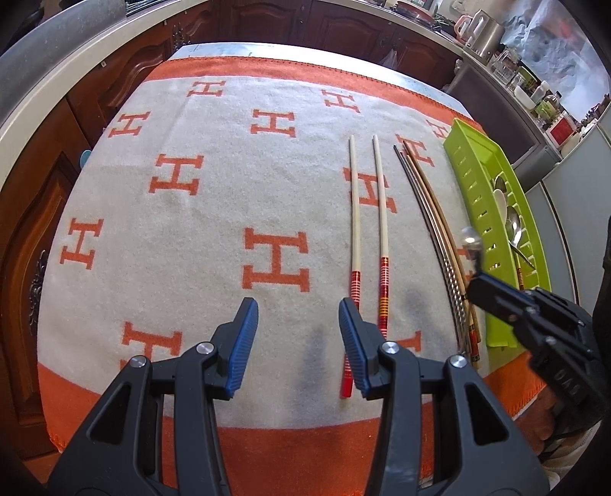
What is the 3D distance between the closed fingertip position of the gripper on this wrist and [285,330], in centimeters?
2.9

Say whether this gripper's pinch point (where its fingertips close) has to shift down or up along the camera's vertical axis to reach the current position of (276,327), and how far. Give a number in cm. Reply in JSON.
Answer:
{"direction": "down", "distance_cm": 2.2}

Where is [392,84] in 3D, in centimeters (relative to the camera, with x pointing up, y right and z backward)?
(28.2, 17.0, -33.2)

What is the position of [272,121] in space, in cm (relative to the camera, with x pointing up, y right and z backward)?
(12.5, -2.8, -22.4)

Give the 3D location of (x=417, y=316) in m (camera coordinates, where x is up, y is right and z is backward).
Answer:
(-0.061, 0.096, -0.164)

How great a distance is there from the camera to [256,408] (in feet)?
0.39

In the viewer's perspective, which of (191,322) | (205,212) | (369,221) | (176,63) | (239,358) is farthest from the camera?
(176,63)

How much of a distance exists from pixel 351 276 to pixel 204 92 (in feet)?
0.89

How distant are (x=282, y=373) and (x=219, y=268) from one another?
8.1 cm

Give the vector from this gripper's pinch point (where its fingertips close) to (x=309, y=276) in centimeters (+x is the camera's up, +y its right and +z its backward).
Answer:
(0.9, 0.8, -3.3)

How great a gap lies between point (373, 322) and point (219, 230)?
13.1 centimetres

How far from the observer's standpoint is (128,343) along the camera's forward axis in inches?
4.64

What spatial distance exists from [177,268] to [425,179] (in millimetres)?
252

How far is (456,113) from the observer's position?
0.36 meters

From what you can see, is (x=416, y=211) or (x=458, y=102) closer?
(x=416, y=211)

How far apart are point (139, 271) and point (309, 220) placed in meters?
0.14

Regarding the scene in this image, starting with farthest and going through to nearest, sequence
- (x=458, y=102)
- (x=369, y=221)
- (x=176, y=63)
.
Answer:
(x=458, y=102) > (x=176, y=63) > (x=369, y=221)

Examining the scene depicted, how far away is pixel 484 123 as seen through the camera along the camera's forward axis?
2.050 ft

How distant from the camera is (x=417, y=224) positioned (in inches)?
7.94

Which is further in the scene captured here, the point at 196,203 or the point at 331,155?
the point at 331,155

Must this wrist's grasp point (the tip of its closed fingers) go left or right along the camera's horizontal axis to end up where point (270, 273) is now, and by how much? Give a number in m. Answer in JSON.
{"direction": "left", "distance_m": 0.019}

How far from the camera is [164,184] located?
172mm

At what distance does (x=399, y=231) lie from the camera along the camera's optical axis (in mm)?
194

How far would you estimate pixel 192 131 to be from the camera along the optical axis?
202 mm

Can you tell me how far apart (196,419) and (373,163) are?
242 millimetres

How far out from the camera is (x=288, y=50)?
1.099 ft
